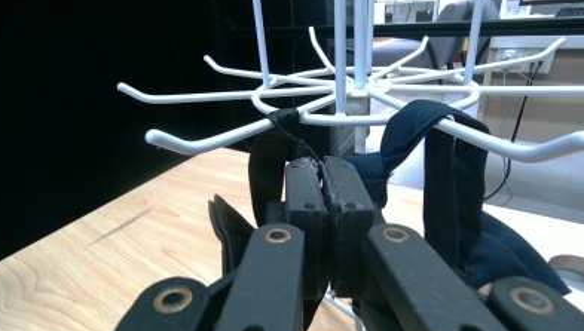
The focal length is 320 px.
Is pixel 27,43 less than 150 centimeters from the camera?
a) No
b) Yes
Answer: b
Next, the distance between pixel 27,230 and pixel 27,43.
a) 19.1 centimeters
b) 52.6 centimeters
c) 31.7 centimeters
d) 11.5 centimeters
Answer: b
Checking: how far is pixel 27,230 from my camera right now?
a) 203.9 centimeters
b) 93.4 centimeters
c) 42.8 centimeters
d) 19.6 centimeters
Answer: b
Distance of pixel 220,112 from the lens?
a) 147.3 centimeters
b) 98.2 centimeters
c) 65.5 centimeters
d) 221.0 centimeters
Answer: a
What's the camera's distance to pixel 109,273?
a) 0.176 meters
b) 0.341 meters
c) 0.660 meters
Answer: b
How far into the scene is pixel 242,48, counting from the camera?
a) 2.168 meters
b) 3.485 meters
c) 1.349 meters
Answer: c
